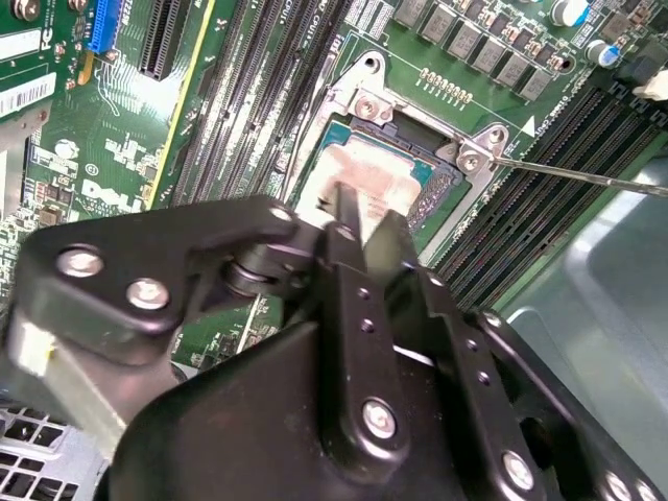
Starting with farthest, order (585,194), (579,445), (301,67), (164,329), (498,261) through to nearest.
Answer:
1. (498,261)
2. (585,194)
3. (301,67)
4. (579,445)
5. (164,329)

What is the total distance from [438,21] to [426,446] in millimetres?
126

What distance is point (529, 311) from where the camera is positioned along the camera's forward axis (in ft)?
0.654

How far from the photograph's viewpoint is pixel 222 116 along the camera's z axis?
15.5cm

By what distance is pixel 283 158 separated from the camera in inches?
6.55

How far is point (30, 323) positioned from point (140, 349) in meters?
0.019

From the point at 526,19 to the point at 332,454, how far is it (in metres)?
0.149

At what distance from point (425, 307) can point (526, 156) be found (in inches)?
3.74

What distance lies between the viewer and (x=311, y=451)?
63 millimetres

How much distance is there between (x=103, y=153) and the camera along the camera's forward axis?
0.548 ft

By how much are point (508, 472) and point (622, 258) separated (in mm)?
141

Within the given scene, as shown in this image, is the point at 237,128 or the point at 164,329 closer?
the point at 164,329

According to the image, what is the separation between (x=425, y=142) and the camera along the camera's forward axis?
0.535ft

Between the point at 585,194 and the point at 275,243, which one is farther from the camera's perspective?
the point at 585,194

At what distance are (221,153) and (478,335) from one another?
4.58 inches

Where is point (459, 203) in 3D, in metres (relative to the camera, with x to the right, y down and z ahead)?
(0.055, -0.019, 0.178)

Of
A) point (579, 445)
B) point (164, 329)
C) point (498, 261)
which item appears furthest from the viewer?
point (498, 261)

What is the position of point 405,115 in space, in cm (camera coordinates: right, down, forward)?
(2.8, -5.0, 15.7)

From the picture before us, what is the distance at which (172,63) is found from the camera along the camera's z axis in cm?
14.5

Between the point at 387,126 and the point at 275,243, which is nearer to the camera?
the point at 275,243

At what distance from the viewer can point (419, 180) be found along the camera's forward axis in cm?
16.7

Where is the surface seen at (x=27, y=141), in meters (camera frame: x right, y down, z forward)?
(-0.123, -0.042, 0.164)

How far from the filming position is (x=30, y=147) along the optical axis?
0.165 metres
